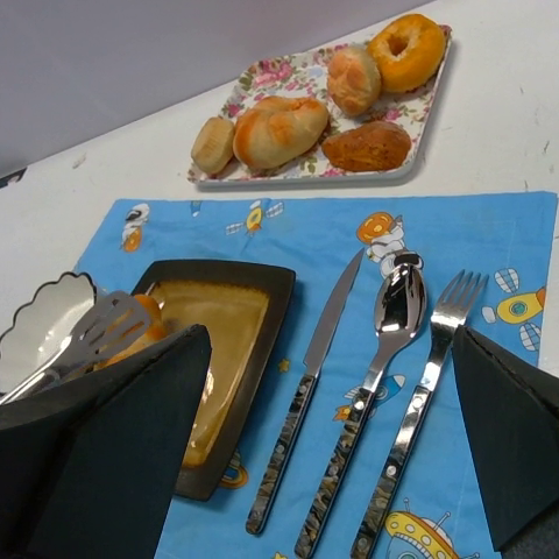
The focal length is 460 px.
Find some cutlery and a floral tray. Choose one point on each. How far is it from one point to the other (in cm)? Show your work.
Cutlery: at (319, 344), depth ~ 37.0 cm
Floral tray: at (296, 75), depth ~ 59.1 cm
Gap in the image plane ~ 32.5 cm
Depth gap = 59.1 - 37.0 = 22.1 cm
Distance = sqrt(gap in the image plane**2 + depth gap**2) = sqrt(32.5**2 + 22.1**2) = 39.3 cm
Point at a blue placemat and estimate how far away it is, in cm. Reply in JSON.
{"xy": [497, 235], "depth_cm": 35.6}
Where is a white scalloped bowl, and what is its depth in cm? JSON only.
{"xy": [42, 320], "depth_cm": 51.0}
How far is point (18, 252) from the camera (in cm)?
66.7
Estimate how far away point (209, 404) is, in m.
0.375
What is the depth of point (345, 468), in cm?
30.6
